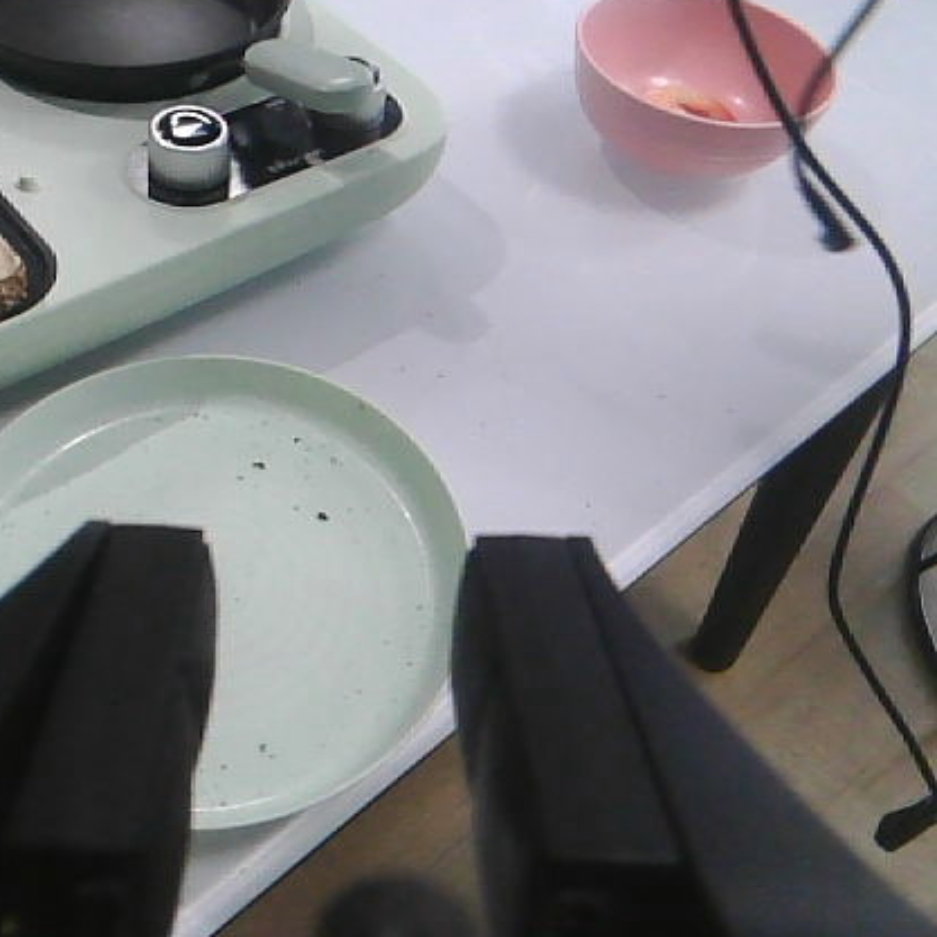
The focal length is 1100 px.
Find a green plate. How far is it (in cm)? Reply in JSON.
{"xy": [302, 513], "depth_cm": 41.5}
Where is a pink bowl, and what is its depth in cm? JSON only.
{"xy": [648, 50], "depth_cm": 60.5}
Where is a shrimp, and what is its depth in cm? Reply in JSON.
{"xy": [704, 97], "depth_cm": 60.8}
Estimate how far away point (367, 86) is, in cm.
45.3
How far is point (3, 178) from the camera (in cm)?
44.6
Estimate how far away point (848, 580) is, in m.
1.347
